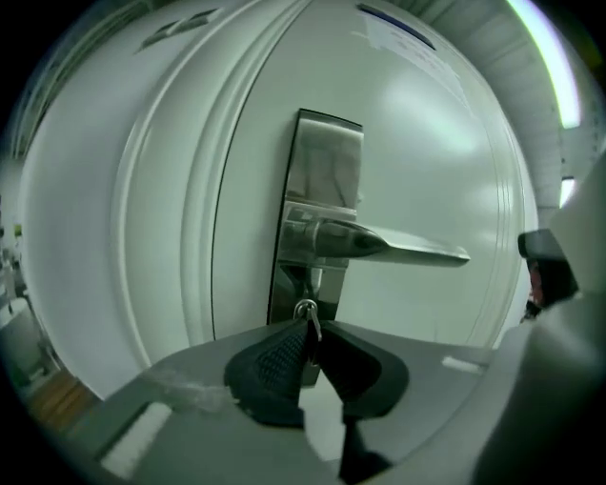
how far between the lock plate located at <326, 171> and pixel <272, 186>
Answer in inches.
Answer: My estimate is 1.9 in.
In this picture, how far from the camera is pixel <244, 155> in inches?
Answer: Pixel <244, 155> sits about 4.4 in away.
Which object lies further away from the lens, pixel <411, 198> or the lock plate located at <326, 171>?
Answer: Pixel <411, 198>, it's more distant.
